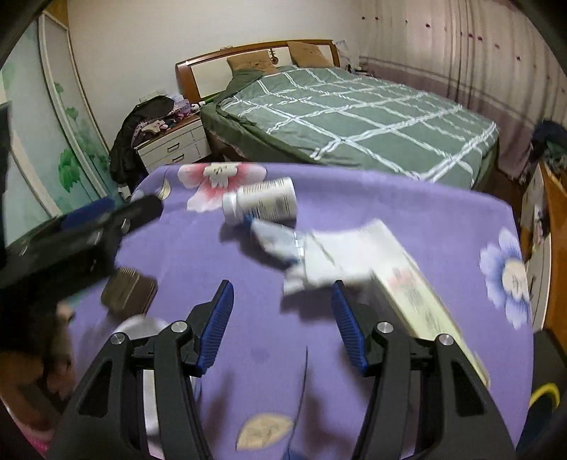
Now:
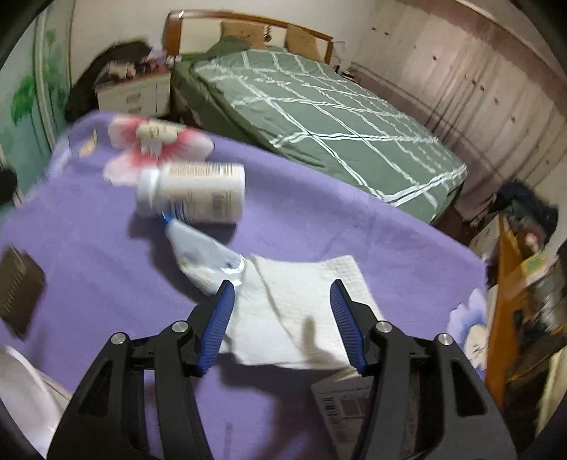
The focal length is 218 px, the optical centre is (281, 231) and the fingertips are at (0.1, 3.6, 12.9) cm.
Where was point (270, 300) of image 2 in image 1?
[326, 256]
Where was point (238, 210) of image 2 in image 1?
[293, 205]
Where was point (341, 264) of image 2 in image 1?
[374, 226]
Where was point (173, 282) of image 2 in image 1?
[259, 260]
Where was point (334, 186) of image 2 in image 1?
[358, 175]
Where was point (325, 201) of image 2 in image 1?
[354, 187]
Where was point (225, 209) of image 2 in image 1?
[285, 206]
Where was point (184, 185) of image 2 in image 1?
[255, 198]
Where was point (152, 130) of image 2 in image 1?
[215, 169]
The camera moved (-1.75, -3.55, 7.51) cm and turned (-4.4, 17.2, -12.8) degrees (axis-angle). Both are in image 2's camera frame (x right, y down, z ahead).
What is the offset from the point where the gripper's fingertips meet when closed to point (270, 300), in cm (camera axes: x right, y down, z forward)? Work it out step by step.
Match in image 1: (326, 256)
Lens distortion: small
Without the rotation = (326, 256) rotated by (4.4, -17.2, 12.8) degrees = (256, 241)
Parallax in y = 241 - 300 = -59 px
Pixels from centre = 241 - 231 = 10 px
Depth = (focal length * move down - pixels from centre * move ahead) / parallax = (218 * (-3.55) - 10 * 7.51) / (-59) = (-773.9 - 75.1) / (-59) = -849 / (-59) = 14.4 cm
Right of the camera: about -0.8 cm
Down from the camera: about 4.8 cm
Offset = (right, down, depth) - fingertips = (-0.8, 4.8, 14.4) - (0.1, 3.6, 12.9) = (-0.9, 1.2, 1.5) cm
Is that point where the fingertips would close? maybe
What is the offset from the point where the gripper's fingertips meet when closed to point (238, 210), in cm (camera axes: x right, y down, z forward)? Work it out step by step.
Match in image 1: (293, 205)
Lens distortion: small
Without the rotation = (293, 205) rotated by (4.4, -17.2, 12.8) degrees = (234, 183)
Parallax in y = 183 - 210 = -27 px
Pixels from centre = 183 - 231 = -48 px
Depth = (focal length * move down - pixels from centre * move ahead) / parallax = (218 * (-3.55) - (-48) * 7.51) / (-27) = (-773.9 - (-360.48)) / (-27) = -413.42 / (-27) = 15.3 cm
Right of the camera = (x - centre x) * depth / focal length = (238 - 281) * 15.3 / 218 = -3.0 cm
Down from the camera = (y - centre y) * depth / focal length = (210 - 231) * 15.3 / 218 = -1.5 cm
Offset = (right, down, depth) - fingertips = (-3.0, -1.5, 15.3) - (0.1, 3.6, 12.9) = (-3.1, -5.1, 2.4) cm
Is that point where the fingertips would close? no
